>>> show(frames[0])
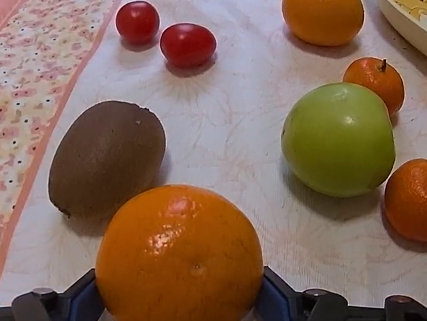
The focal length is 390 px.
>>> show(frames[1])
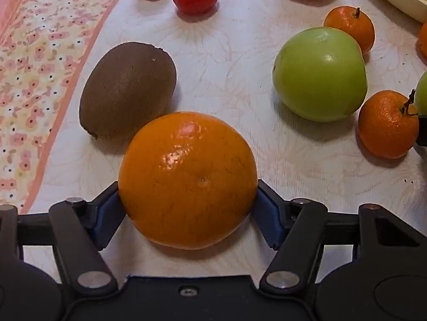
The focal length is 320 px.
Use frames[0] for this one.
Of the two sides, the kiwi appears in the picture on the left.
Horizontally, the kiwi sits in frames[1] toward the left.
